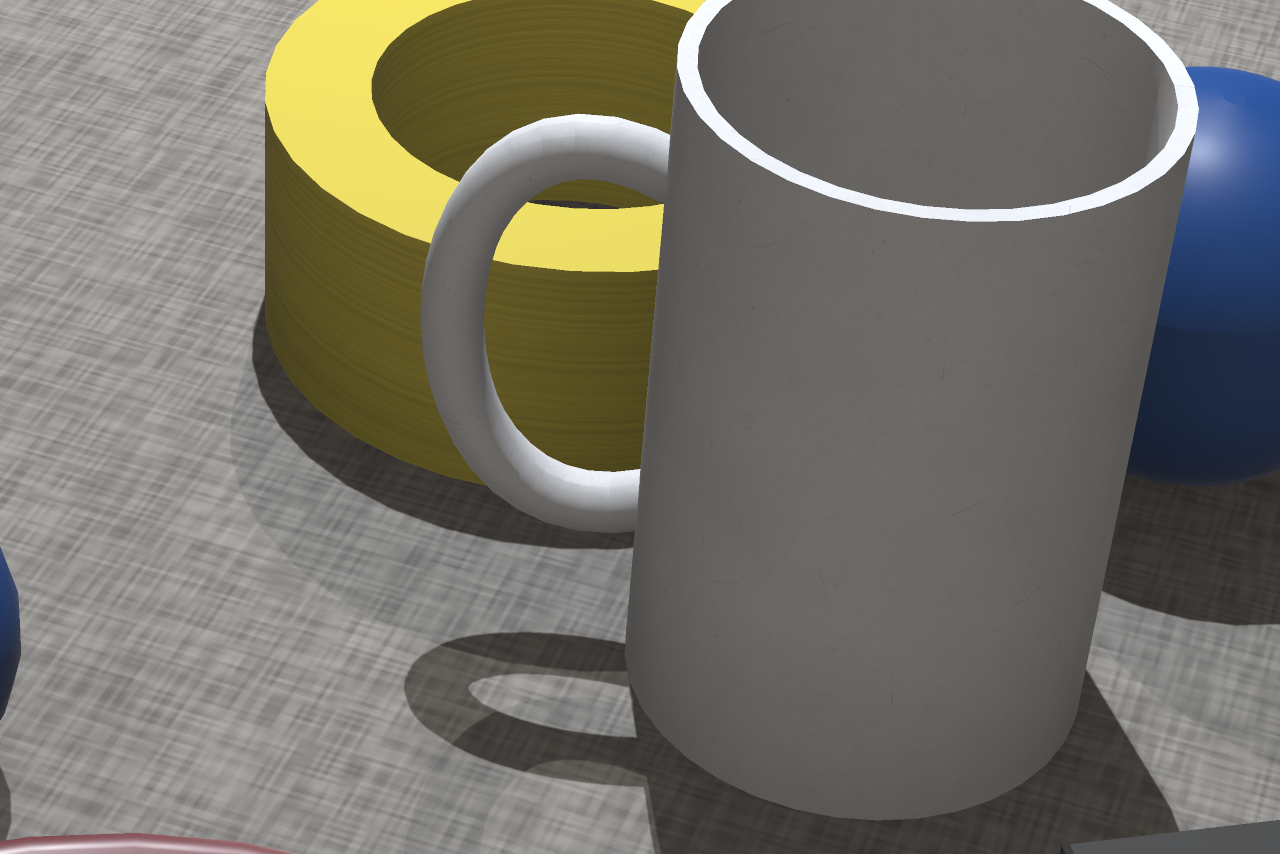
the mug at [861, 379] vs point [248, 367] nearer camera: mug at [861, 379]
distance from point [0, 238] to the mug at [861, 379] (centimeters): 23
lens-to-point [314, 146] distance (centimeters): 57
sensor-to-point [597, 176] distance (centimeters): 48
